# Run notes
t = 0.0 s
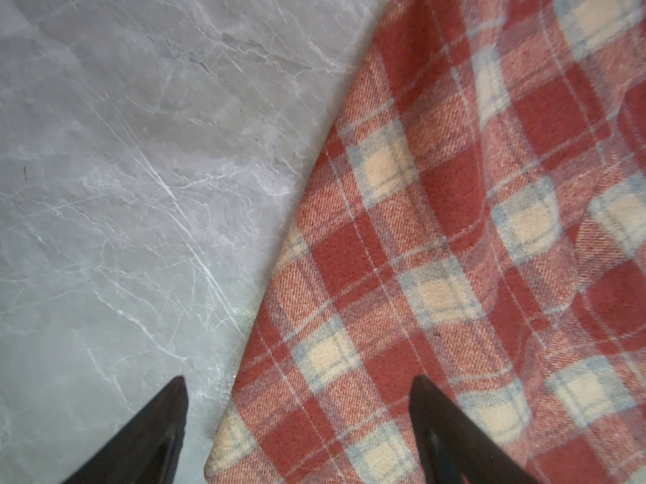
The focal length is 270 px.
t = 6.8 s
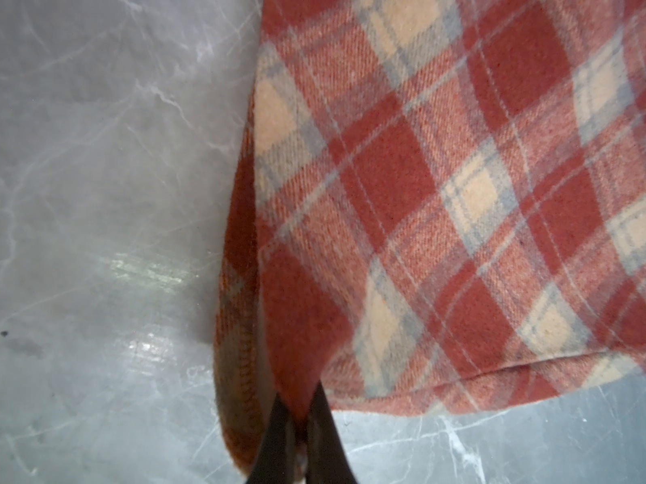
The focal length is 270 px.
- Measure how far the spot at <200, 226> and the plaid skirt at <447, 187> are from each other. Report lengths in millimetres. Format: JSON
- {"value_mm": 123}
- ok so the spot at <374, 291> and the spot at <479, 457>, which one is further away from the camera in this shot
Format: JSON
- {"value": "spot at <479, 457>"}
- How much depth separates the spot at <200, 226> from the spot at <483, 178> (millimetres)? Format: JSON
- {"value_mm": 36}
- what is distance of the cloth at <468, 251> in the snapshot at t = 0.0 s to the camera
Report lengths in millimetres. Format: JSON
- {"value_mm": 186}
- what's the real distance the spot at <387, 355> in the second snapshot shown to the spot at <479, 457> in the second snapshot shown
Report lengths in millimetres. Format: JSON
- {"value_mm": 103}
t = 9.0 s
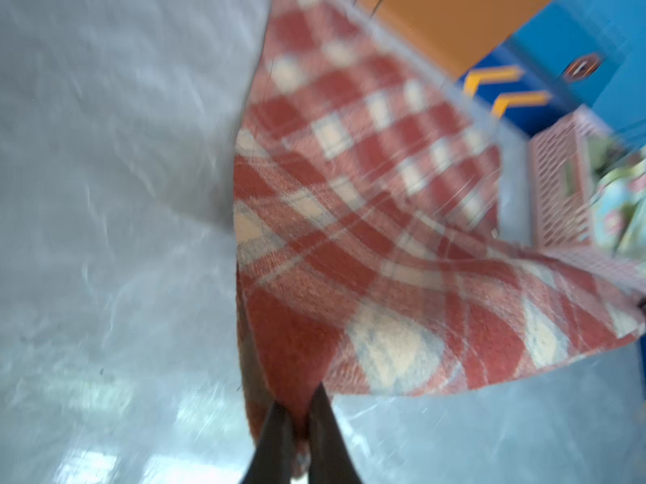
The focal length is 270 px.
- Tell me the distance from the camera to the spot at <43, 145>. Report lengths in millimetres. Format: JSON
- {"value_mm": 208}
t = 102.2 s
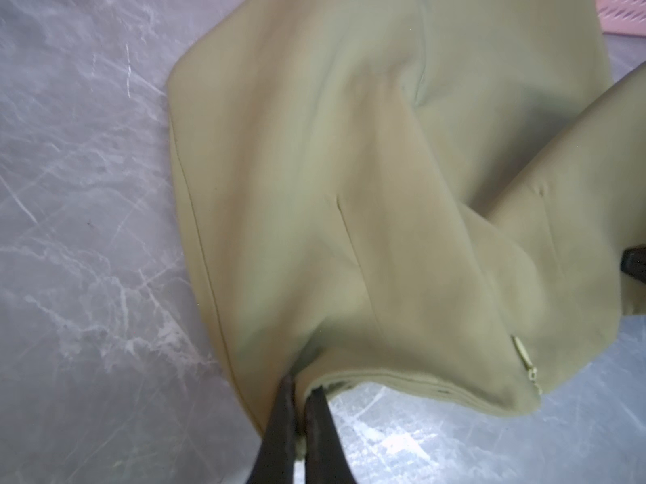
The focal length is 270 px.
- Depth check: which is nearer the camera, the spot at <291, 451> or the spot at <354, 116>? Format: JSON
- {"value": "spot at <291, 451>"}
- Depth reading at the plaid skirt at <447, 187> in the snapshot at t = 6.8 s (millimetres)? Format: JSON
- {"value_mm": 145}
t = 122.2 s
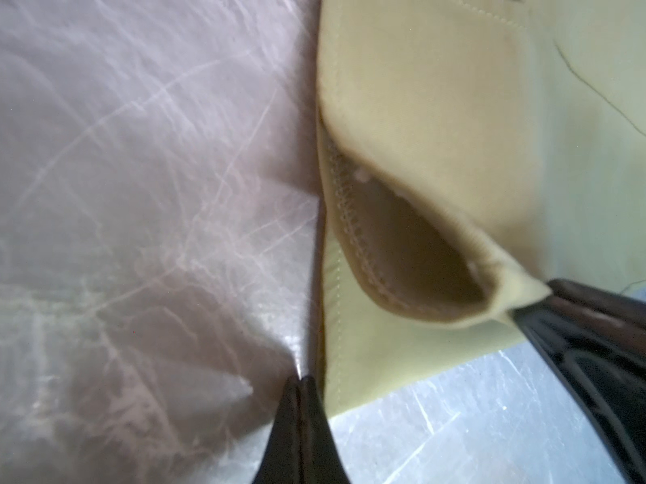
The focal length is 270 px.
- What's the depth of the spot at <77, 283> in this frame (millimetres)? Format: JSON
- {"value_mm": 63}
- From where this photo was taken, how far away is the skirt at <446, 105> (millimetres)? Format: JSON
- {"value_mm": 106}
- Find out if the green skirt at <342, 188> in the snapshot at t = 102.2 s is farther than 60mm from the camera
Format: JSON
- {"value": true}
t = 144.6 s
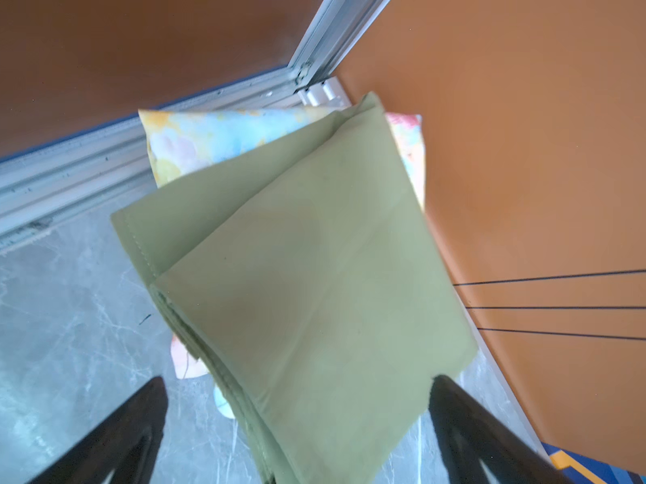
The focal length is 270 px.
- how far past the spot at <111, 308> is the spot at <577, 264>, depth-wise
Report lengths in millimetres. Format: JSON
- {"value_mm": 126}
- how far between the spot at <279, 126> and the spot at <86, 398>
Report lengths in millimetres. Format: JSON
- {"value_mm": 199}
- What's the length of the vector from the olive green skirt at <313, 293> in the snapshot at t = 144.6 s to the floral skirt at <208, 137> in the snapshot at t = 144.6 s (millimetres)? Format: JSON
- {"value_mm": 110}
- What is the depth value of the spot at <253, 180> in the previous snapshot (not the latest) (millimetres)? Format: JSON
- {"value_mm": 83}
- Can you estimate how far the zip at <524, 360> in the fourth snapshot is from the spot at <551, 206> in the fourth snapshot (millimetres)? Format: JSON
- {"value_mm": 83}
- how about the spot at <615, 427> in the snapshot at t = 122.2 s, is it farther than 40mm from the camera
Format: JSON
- {"value": true}
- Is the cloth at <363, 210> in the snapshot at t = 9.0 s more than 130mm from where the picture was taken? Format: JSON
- {"value": true}
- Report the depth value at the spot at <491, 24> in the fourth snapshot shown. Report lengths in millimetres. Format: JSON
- {"value_mm": 244}
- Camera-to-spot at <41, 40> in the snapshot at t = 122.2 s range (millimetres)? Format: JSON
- {"value_mm": 56}
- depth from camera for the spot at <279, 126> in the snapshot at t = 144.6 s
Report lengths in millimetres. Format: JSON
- {"value_mm": 175}
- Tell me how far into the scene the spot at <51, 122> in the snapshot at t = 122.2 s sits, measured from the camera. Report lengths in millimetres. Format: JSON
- {"value_mm": 58}
